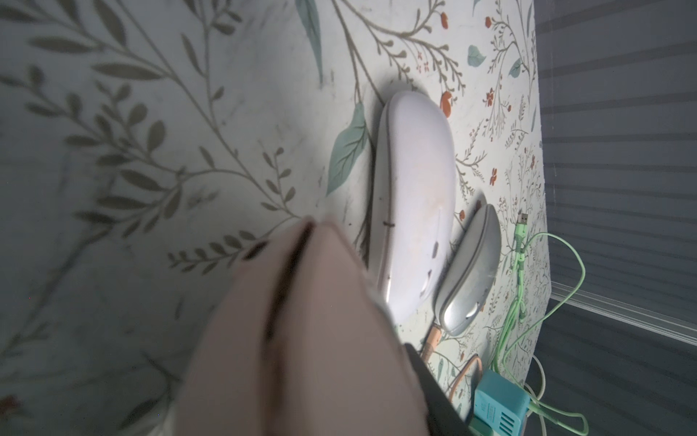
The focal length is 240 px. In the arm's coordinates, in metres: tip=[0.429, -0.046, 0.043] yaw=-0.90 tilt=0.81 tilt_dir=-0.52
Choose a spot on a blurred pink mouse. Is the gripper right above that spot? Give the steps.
Blurred pink mouse: at (302, 340)
Spot straight below the gripper: (315, 329)
Gap right in the image ≈ -0.026 m
Gap up in the image ≈ 0.025 m, ignoring height (the point only appears below the landing spot because of the viewpoint)
Image right, in the arm's axes = (cos(yaw), sin(yaw)) = (cos(-0.90), sin(-0.90)) = (0.622, -0.783)
Image up, in the arm's axes = (-sin(yaw), cos(yaw)) = (0.783, 0.622)
Move = gap right * image right + gap up * image up = -0.026 * (0.622, -0.783) + 0.025 * (0.783, 0.622) = (0.003, 0.036) m
Goal = tip + move = (0.429, -0.046) + (0.003, 0.036) = (0.432, -0.010) m
Distance to move = sqrt(0.003^2 + 0.036^2) = 0.036 m
Lined up (within 0.02 m)? 0.036 >= 0.02, so no
